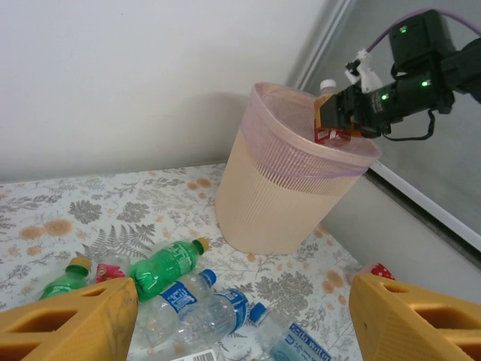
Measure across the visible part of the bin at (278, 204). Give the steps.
True span ≈ 24.2 cm
Edge pixels: (234, 141), (327, 213)
Span in the image = √((327 − 234)² + (213 − 141)²) = 118 px
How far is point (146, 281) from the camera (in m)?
0.455
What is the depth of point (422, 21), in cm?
40.2
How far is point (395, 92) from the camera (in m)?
0.429
